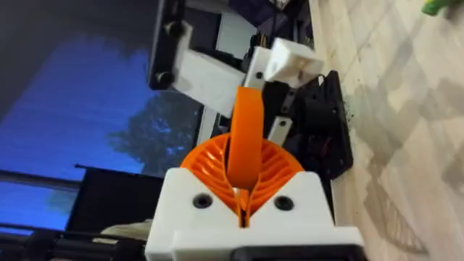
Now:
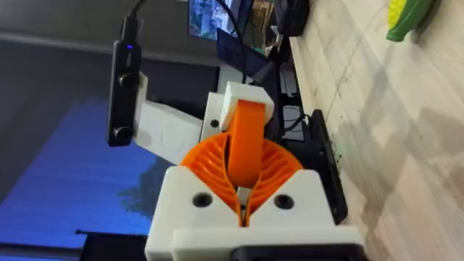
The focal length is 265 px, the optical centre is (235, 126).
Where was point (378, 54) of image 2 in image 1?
[406, 23]
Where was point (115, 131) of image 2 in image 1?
[158, 76]
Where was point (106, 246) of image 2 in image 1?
[105, 182]
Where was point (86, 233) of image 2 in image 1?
[85, 168]
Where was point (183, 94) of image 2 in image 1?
hidden
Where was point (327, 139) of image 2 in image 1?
[340, 99]
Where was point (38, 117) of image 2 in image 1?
[29, 51]
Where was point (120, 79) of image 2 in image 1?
[167, 27]
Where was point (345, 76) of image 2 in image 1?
[368, 41]
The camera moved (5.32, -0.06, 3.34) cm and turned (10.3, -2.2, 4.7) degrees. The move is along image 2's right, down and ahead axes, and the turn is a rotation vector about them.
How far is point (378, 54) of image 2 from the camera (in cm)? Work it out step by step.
Match in image 1: (406, 23)
Lens distortion: small
Without the rotation = (406, 23) rotated by (-10.3, 2.2, -4.7) degrees = (404, 60)
Disparity in x = 404 - 378 = 26 px
Pixels from centre = 404 - 235 = 169 px
Depth = (focal length * move right - pixels from centre * move ahead) / disparity = (265 * 5.32 - 169 * 3.34) / 26 = (1409.8 - 564.46) / 26 = 845.34 / 26 = 32.5 cm
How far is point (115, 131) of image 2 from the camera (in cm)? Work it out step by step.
Match in image 1: (158, 76)
Lens distortion: small
Without the rotation = (158, 76) rotated by (-10.3, 2.2, -4.7) degrees = (168, 130)
Disparity in x = 168 - 115 = 53 px
Pixels from centre = 168 - 235 = -67 px
Depth = (focal length * move right - pixels from centre * move ahead) / disparity = (265 * 5.32 - (-67) * 3.34) / 53 = (1409.8 - (-223.78)) / 53 = 1633.58 / 53 = 30.8 cm
